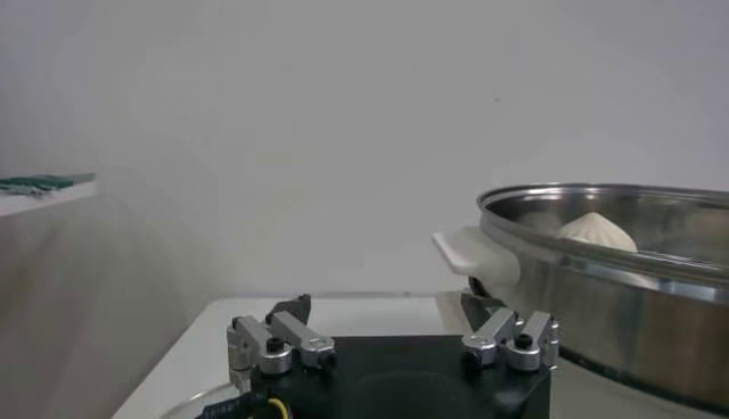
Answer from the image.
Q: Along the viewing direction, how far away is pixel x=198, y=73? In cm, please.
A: 56.0 centimeters from the camera.
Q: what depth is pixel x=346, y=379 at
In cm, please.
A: 14.7 centimeters from the camera.
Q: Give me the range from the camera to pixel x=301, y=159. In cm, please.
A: Roughly 58.9 centimeters from the viewpoint.
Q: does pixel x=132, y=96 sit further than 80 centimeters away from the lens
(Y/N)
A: N
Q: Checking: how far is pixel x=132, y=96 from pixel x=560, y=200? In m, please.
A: About 0.615 meters apart.
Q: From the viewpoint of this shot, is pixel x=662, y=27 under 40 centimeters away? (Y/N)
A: N
